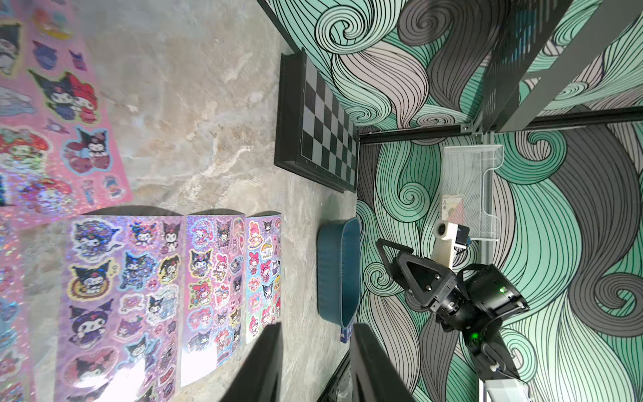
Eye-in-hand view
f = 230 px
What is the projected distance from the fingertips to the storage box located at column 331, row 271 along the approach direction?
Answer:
32.6 centimeters.
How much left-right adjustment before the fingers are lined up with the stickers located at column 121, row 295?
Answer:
16.2 centimeters left.
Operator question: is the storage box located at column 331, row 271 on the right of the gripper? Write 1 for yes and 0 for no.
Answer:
1
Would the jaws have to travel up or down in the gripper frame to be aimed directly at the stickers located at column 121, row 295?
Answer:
Down.
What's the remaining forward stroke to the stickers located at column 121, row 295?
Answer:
7.2 centimeters.
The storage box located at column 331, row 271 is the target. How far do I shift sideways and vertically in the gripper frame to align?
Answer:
3.2 centimeters right, 26.5 centimeters down.
